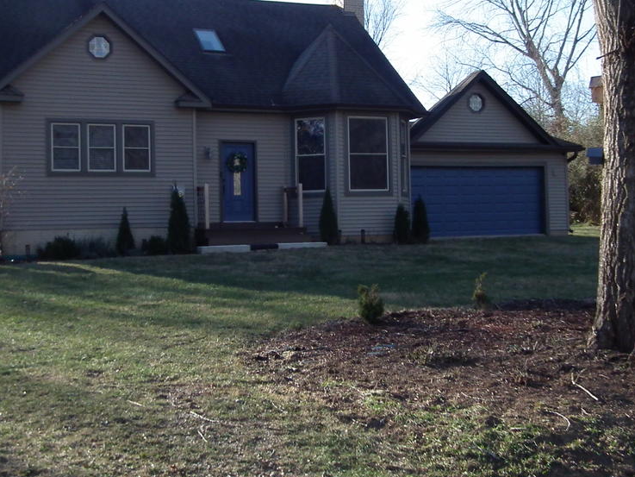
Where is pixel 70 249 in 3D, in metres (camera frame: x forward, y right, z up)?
(16.98, -4.71, -0.20)

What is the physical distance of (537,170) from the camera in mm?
23411

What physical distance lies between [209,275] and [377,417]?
8.08 meters

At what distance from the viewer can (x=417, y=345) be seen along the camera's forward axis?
7.79m

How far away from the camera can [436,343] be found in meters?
7.79

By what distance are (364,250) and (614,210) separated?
10794mm

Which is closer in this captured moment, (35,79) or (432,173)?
(35,79)

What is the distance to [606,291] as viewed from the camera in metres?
7.20

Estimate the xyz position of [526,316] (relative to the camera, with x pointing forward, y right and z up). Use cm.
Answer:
(905, 208, -77)

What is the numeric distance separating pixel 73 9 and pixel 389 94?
736 cm

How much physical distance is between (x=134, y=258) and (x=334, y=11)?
33.3ft

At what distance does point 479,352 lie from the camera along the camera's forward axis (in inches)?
296

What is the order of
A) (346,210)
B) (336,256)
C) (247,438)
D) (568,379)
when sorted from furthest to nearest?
1. (346,210)
2. (336,256)
3. (568,379)
4. (247,438)

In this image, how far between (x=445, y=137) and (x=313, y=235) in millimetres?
4671

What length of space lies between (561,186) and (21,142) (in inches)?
546

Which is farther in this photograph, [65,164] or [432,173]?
[432,173]

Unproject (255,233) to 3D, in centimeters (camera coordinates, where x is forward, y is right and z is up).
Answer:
(1899, -132, 12)

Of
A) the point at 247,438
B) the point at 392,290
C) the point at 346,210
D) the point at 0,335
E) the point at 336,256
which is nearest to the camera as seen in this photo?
the point at 247,438

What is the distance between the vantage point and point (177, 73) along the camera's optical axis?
1801 cm

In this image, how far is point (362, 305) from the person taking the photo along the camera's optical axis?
872cm

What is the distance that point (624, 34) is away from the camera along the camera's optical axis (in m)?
6.96

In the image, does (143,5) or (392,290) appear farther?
(143,5)

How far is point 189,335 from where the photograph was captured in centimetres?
872
